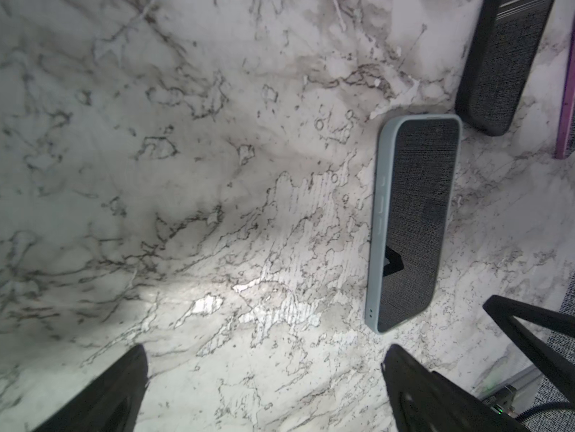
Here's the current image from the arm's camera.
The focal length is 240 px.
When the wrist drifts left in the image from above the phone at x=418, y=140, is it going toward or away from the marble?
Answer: toward
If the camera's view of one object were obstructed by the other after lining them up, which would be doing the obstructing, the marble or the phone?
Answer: the marble
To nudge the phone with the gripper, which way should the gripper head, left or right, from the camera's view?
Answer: right
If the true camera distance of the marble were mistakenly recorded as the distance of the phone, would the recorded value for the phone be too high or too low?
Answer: too low
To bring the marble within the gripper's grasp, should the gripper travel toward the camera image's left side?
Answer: yes
